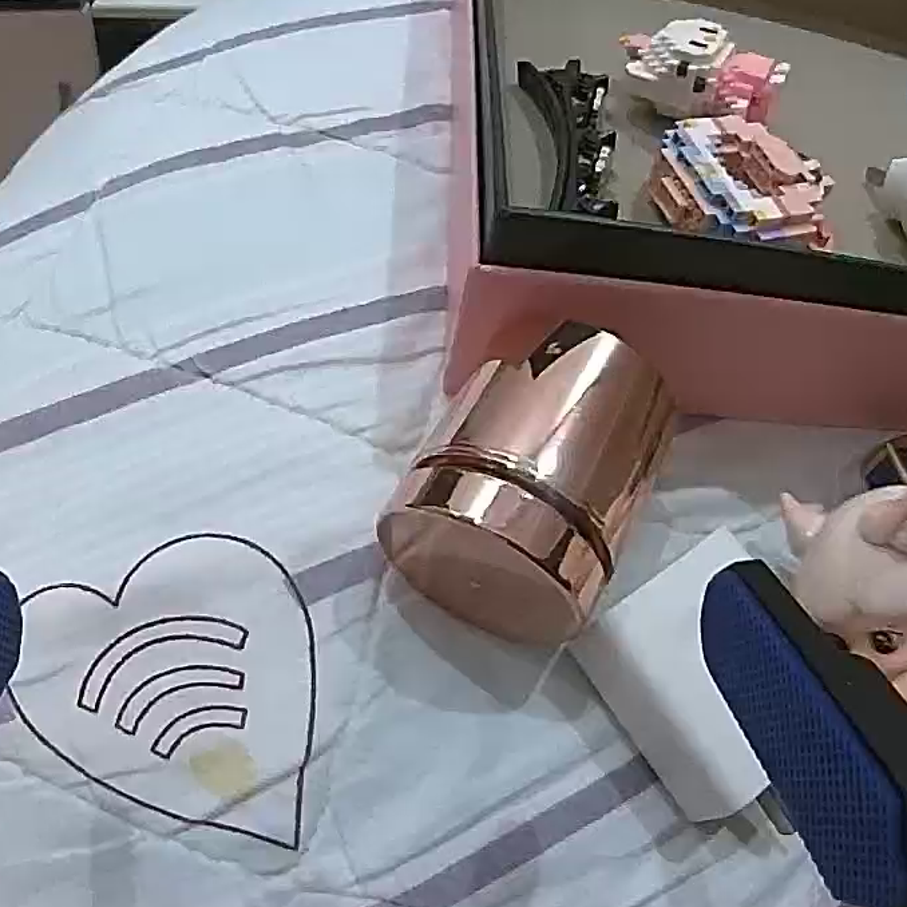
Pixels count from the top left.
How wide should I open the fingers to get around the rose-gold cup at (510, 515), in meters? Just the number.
0.041
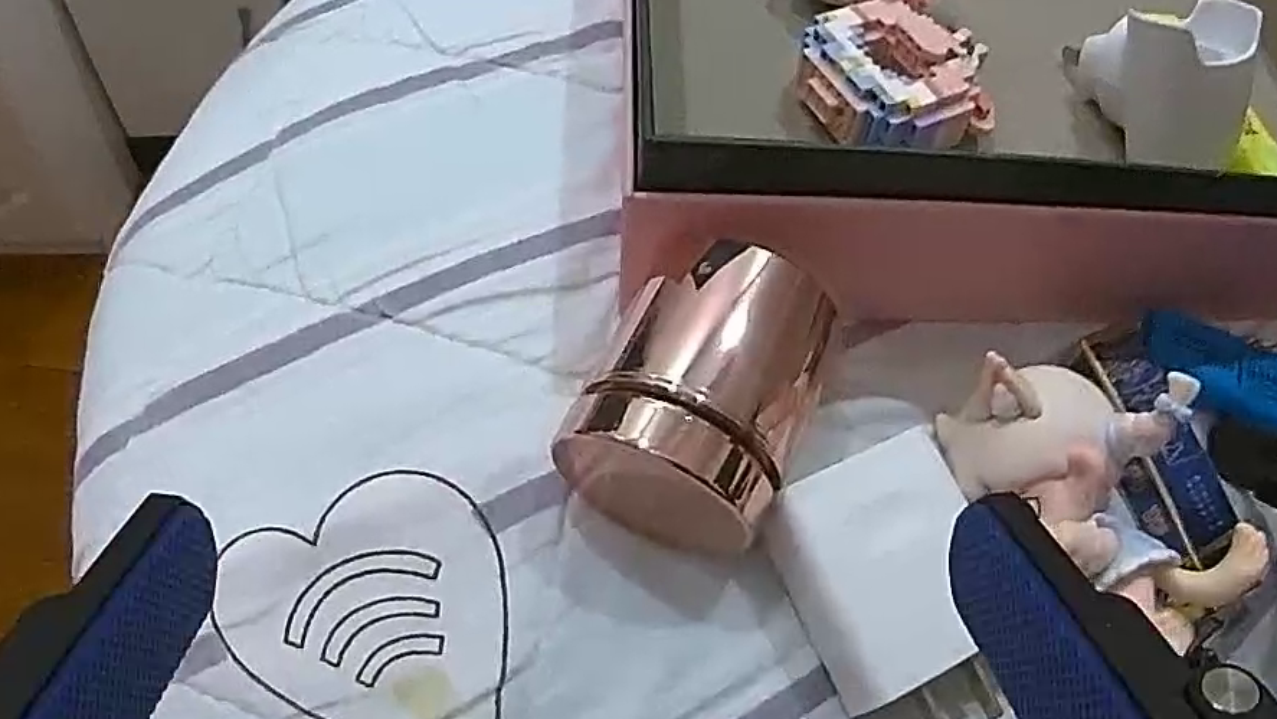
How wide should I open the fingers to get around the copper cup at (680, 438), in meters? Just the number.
0.041
